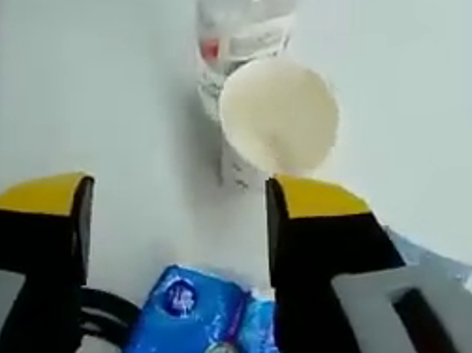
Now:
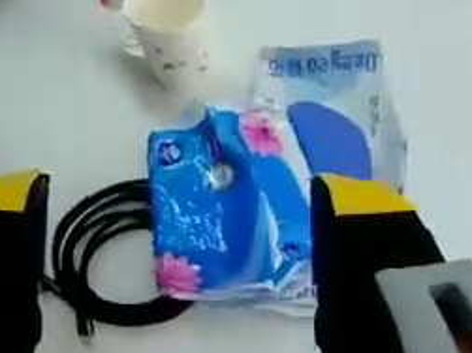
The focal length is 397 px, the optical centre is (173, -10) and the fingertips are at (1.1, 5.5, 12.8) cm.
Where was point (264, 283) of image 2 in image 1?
out of view
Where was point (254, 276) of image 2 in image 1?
out of view
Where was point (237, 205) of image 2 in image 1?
out of view
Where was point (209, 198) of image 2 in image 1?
out of view
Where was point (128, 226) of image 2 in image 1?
[95, 332]
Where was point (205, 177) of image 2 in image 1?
[206, 347]
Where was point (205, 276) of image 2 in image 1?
out of view
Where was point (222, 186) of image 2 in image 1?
out of view
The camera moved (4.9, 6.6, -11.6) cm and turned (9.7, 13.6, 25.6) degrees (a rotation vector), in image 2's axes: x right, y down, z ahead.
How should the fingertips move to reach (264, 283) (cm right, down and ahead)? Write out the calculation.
In image 1: out of view, so can't triangulate
Depth by eye ≈ 15.1 cm
Right of the camera ≈ 4.4 cm
Down from the camera ≈ 14.3 cm
From the fingertips = (right, down, depth) - fingertips = (4.4, 14.3, 15.1) - (1.1, 5.5, 12.8) = (3.3, 8.8, 2.3) cm
Between the fingers? no
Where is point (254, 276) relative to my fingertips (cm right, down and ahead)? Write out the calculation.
In image 1: out of view, so can't triangulate
Depth by eye ≈ 16.0 cm
Right of the camera ≈ 4.1 cm
Down from the camera ≈ 14.6 cm
From the fingertips = (right, down, depth) - fingertips = (4.1, 14.6, 16.0) - (1.1, 5.5, 12.8) = (3.0, 9.1, 3.2) cm
Between the fingers? no
